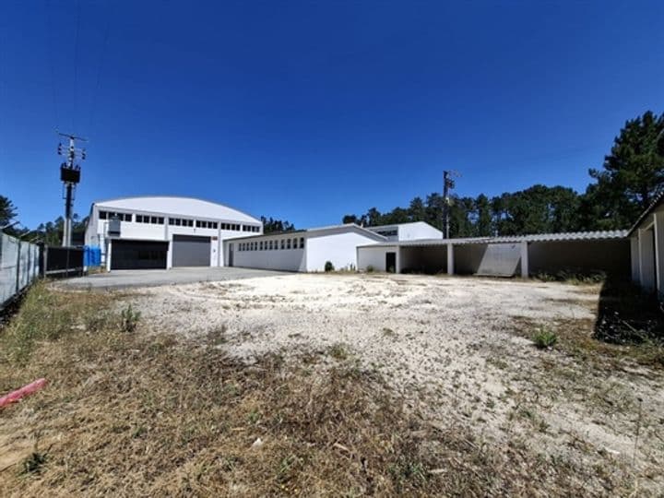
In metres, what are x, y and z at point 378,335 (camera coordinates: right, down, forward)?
(0.81, 1.51, 4.85)

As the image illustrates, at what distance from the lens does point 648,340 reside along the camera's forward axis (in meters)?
3.91

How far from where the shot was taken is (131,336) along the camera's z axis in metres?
4.73

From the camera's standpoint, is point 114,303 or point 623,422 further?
point 114,303

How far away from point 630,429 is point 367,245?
21153mm

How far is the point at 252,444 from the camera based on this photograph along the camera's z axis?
6.85 feet

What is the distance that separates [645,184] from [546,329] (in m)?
26.1

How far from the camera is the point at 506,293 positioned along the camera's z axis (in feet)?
32.9

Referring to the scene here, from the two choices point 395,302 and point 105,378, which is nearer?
point 105,378

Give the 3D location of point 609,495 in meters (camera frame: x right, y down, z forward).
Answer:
(1.63, 1.45, 1.63)

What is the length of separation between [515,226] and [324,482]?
5565cm

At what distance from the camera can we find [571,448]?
2.04 metres

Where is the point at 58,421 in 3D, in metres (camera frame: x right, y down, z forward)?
(-2.34, 1.48, 2.38)

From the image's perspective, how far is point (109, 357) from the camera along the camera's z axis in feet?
12.3

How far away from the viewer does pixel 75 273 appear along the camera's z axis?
1633cm

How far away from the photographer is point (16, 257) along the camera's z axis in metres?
6.83

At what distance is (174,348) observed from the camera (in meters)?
4.16

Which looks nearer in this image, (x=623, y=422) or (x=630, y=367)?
(x=623, y=422)

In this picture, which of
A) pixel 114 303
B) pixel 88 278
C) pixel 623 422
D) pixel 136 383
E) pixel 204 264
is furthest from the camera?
pixel 204 264

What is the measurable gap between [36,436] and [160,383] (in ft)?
3.15

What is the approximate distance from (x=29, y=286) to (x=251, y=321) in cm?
914

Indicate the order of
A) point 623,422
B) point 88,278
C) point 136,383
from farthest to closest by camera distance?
point 88,278
point 136,383
point 623,422

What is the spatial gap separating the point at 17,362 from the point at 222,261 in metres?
28.4
